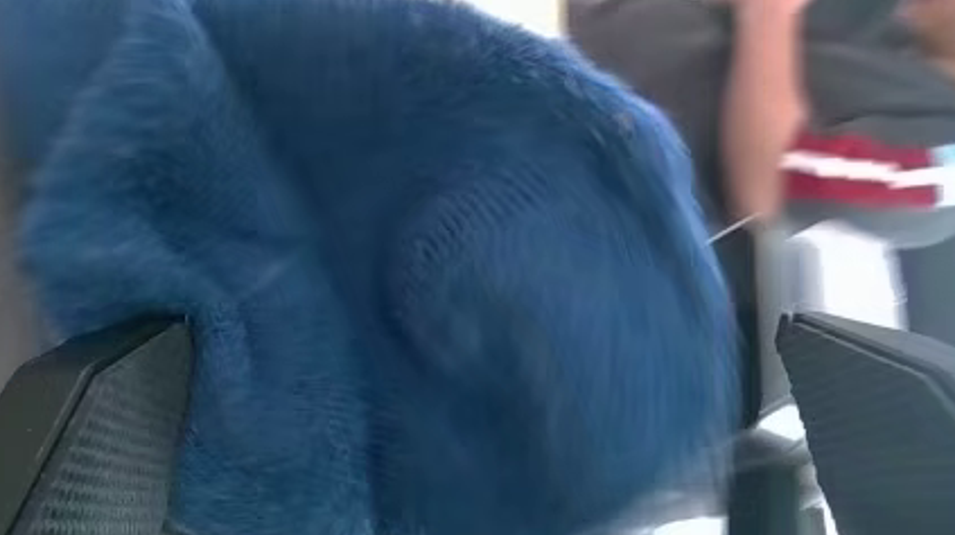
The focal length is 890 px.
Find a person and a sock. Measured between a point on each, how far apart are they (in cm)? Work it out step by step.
Person: pixel (910, 64), depth ≈ 94.5 cm
Sock: pixel (402, 312), depth ≈ 10.8 cm
Difference in the image plane ≈ 59.4 cm
Depth difference = 94.5 - 10.8 = 83.7 cm
Straight-line distance = sqrt(difference in the image plane^2 + depth difference^2) = sqrt(59.4^2 + 83.7^2) = 102.6 cm
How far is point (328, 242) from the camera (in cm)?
11.3
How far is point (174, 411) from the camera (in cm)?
9.2
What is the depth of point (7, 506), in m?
0.062
